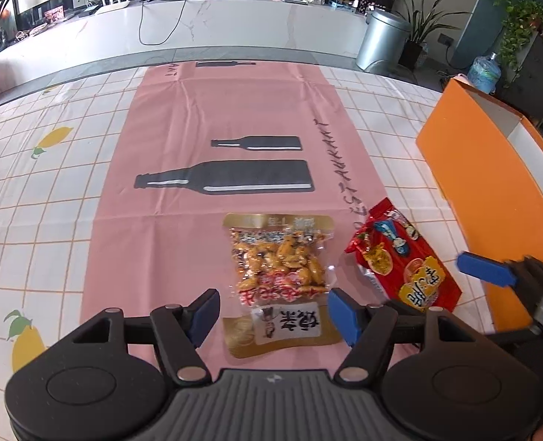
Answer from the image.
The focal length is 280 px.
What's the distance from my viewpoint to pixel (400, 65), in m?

About 1.629m

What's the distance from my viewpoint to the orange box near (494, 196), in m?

About 0.220m

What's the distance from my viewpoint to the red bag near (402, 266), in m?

About 0.205m

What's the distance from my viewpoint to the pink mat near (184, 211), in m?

About 0.236m

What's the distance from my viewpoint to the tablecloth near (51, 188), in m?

About 0.229m

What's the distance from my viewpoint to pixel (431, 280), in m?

About 0.201m

